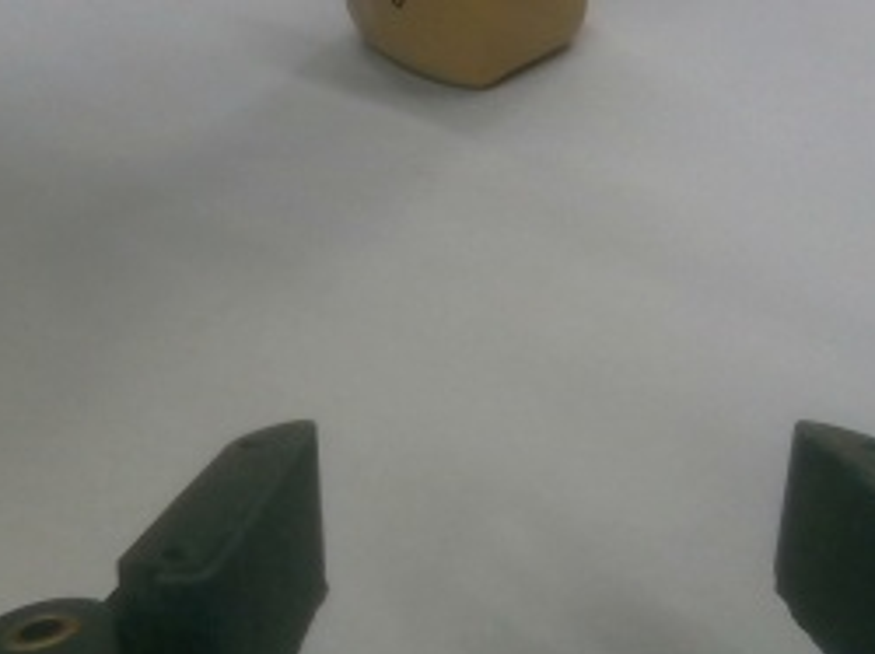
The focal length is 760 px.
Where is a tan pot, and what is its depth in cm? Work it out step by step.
Location: (463, 43)
Opposite edges: (369, 43), (568, 43)
Apparent span = 568 − 369 = 199 px
Real span ≈ 6.7 cm
Distance = focal length × real span / apparent span = 760 × 6.7 / 199 = 25.6 cm
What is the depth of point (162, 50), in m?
0.284
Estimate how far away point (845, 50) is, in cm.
24.6
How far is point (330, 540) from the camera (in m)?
0.145
